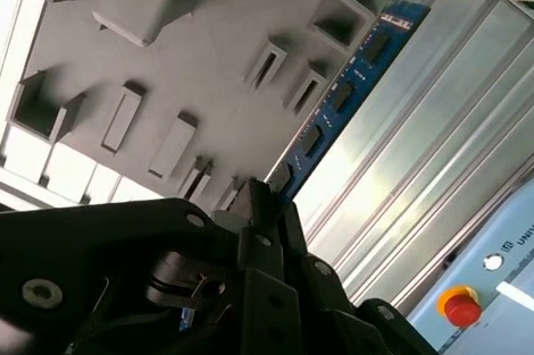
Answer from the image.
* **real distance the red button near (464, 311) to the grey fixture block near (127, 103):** 0.33 m
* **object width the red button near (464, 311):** 0.03 m
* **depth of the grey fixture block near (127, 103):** 0.35 m
